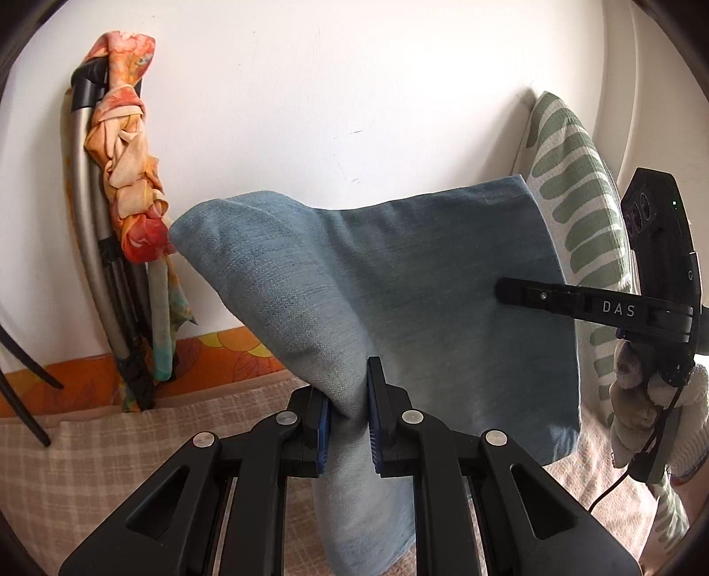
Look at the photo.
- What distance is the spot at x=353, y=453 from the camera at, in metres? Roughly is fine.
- 0.10 m
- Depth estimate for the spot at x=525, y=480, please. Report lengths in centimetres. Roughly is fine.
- 5 cm
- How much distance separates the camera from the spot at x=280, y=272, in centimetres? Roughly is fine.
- 11 cm
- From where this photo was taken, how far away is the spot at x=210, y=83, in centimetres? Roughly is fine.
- 15 cm
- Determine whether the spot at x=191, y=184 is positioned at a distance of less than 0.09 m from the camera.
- nope
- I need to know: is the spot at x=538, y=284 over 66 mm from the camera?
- yep
